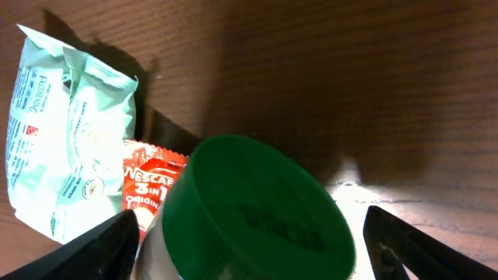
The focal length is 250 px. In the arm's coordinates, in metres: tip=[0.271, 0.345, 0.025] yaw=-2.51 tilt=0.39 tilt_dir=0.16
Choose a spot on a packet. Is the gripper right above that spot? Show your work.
Packet: pixel (71, 113)
Where the gripper would land: (271, 190)
Offset right in the image ≈ -0.098 m
Offset up in the image ≈ 0.038 m
Image right, in the arm's axes = (cos(yaw), sin(yaw)) = (cos(-2.51), sin(-2.51)) = (-0.807, -0.590)
Image up, in the arm's axes = (-sin(yaw), cos(yaw)) = (0.590, -0.807)
Move = offset right × image right + offset up × image up = -0.098 × (-0.807, -0.590) + 0.038 × (0.590, -0.807) = (0.102, 0.027) m
Goal = tip + move = (0.271, 0.345) + (0.102, 0.027) = (0.373, 0.372) m
Distance to move = √(0.102² + 0.027²) = 0.106 m
Lined up (within 0.02 m)? 0.106 ≥ 0.02, so no
